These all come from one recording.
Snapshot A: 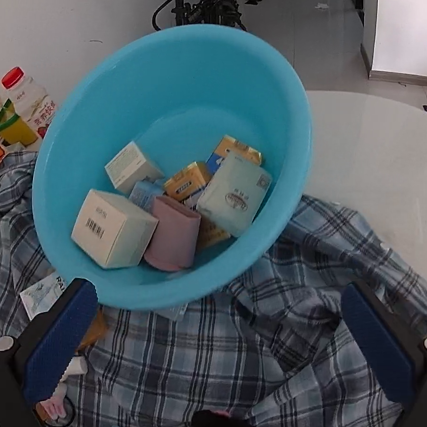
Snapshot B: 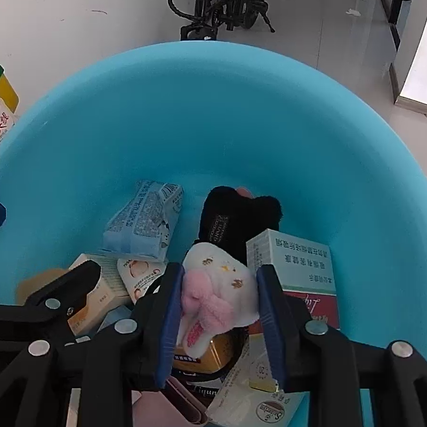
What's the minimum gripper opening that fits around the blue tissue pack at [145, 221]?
4.1 centimetres

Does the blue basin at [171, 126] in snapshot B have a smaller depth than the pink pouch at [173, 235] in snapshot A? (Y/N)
Y

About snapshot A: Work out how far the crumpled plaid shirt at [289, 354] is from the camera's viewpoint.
25.1 centimetres

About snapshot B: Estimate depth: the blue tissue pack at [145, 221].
19.1 centimetres

